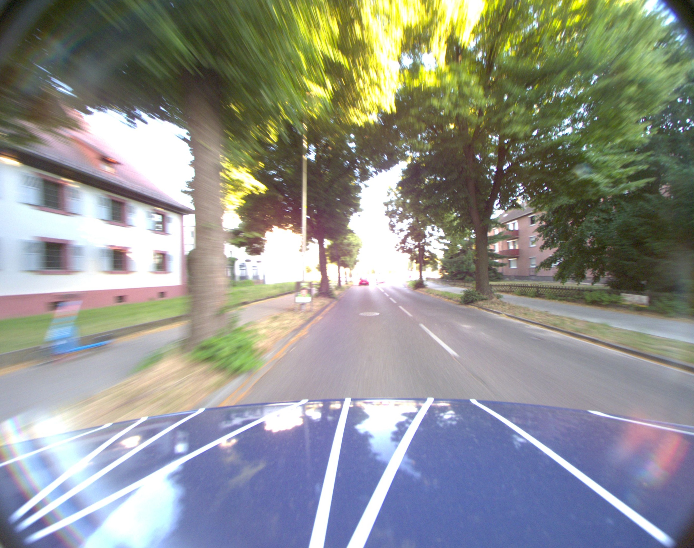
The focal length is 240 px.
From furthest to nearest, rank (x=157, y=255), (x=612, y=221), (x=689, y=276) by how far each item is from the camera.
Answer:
(x=157, y=255)
(x=612, y=221)
(x=689, y=276)

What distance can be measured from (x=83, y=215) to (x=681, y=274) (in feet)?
86.1

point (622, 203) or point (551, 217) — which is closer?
point (622, 203)

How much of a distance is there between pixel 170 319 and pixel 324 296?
8089 millimetres

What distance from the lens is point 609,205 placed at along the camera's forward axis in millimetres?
12392

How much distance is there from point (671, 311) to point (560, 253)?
6701 mm

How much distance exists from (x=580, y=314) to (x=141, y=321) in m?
15.8

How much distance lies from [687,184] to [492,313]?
881 centimetres

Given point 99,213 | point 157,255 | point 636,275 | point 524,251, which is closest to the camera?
point 636,275

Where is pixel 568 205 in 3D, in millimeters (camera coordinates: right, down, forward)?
(11909, -3866, 13183)

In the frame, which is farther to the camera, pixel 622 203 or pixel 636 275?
pixel 622 203

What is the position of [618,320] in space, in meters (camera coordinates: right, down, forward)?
(8.59, 1.40, 7.75)

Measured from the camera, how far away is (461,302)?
43.7ft

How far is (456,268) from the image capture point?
1341 inches

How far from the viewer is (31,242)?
11.0 m

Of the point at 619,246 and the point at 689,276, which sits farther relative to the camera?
the point at 619,246

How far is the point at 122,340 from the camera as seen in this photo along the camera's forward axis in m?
6.09

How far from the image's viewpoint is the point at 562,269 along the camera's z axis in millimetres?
14295

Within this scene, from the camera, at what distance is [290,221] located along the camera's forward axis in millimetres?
13786

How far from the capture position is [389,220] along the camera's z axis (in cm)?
2428

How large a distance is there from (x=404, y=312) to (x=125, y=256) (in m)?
17.6

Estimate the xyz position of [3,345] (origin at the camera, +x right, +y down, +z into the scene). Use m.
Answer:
(-8.20, 1.63, 5.80)

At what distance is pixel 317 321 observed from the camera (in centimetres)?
903
